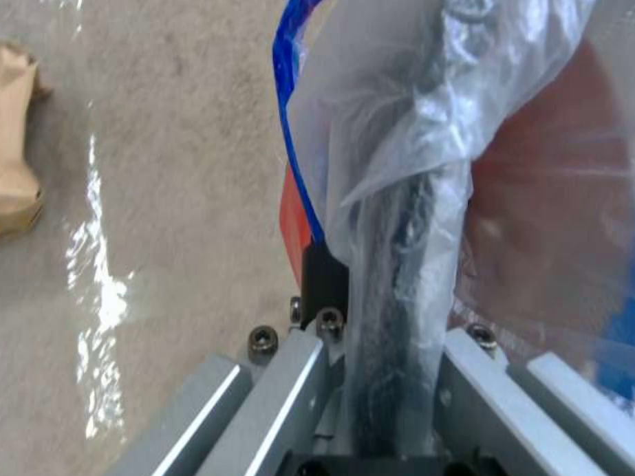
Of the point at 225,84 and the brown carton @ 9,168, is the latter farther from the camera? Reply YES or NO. NO
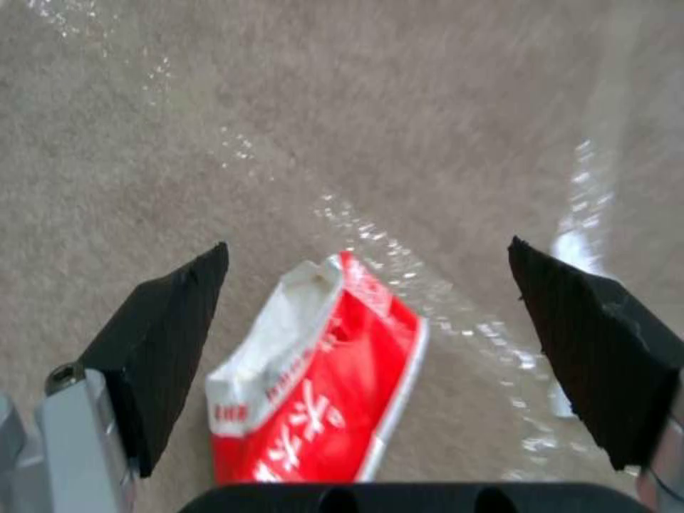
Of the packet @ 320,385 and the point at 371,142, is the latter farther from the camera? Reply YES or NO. YES
